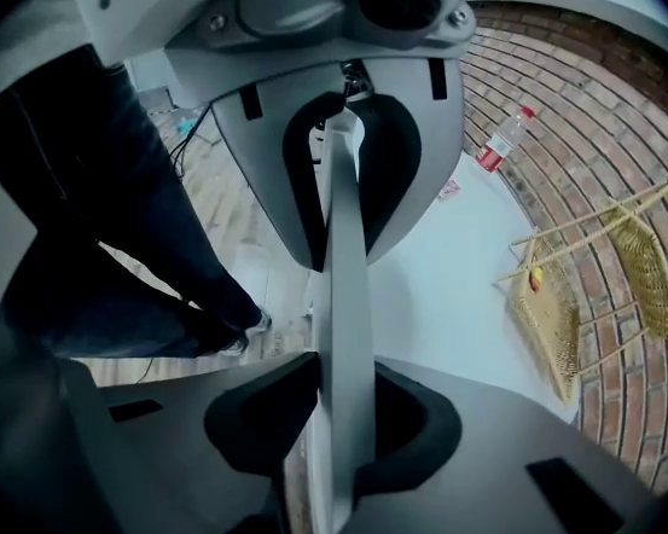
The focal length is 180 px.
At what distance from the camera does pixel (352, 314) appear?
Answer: 86 mm
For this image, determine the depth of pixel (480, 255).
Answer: 248 mm
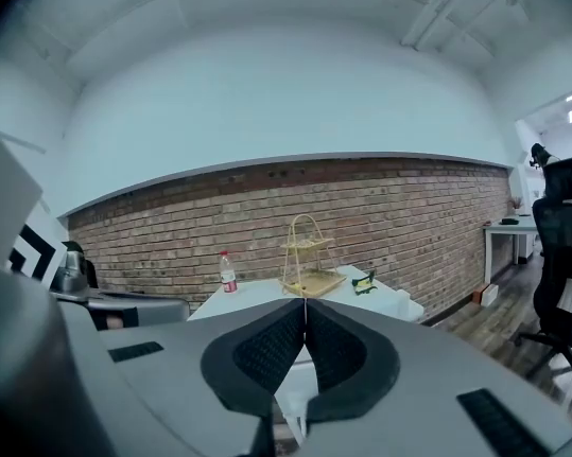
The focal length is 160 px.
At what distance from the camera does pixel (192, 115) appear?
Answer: 816 mm
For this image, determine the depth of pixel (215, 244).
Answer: 958 mm
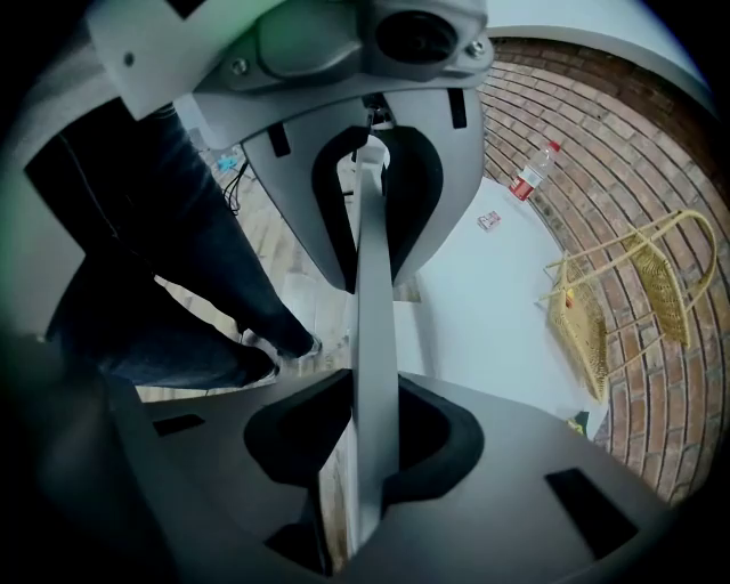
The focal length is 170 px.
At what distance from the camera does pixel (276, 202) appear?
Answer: 67 mm
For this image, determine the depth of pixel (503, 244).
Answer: 288 mm
